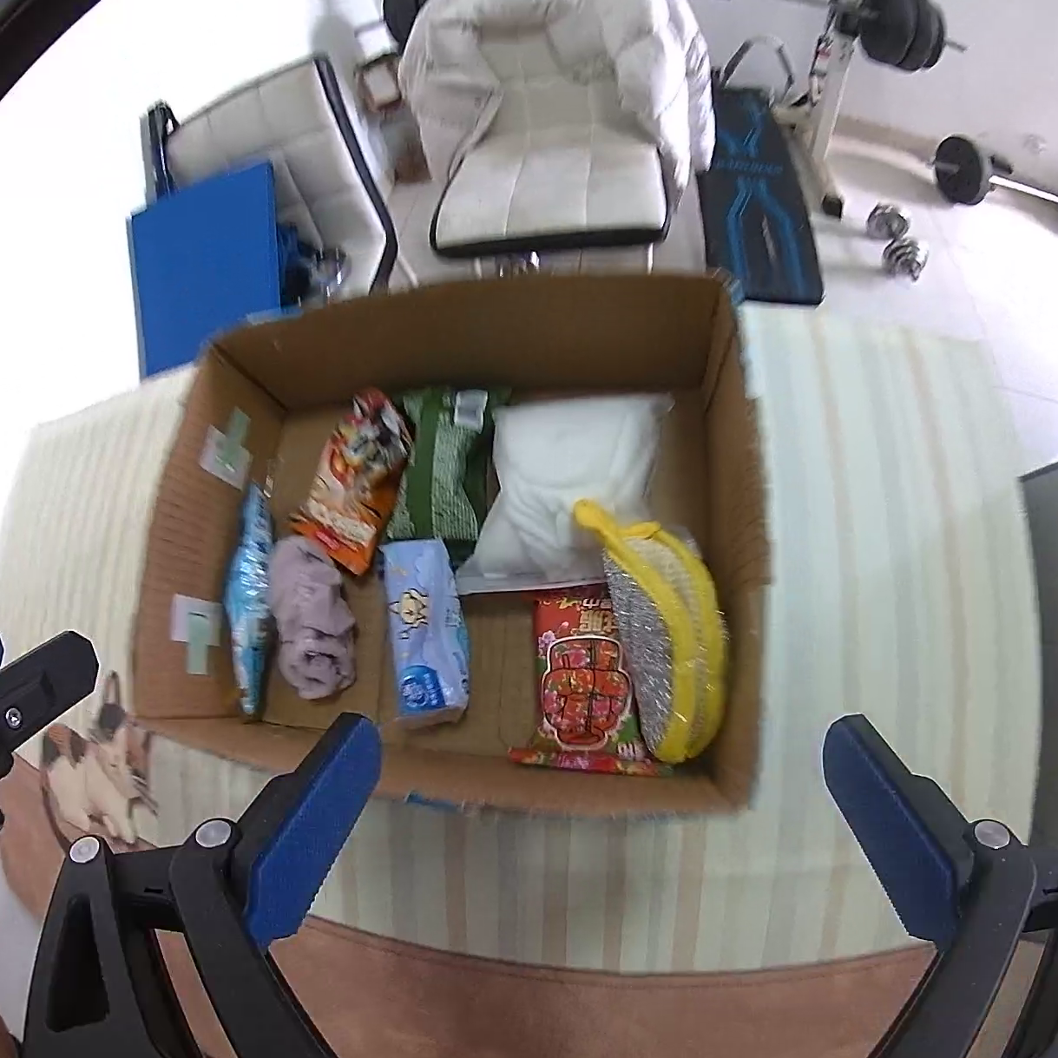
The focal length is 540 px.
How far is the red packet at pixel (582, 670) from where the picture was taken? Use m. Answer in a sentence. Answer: The red packet at pixel (582, 670) has a depth from the camera of 0.295 m.
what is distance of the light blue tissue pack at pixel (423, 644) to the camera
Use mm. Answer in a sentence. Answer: The depth of the light blue tissue pack at pixel (423, 644) is 284 mm.
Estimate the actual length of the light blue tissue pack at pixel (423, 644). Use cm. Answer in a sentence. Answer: The true length of the light blue tissue pack at pixel (423, 644), not its pixel size, is 10.5 cm.
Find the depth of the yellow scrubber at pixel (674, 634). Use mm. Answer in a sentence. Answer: The z-distance from the camera to the yellow scrubber at pixel (674, 634) is 257 mm.
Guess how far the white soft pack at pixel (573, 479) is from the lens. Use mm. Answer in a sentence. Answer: The range from the camera to the white soft pack at pixel (573, 479) is 298 mm.
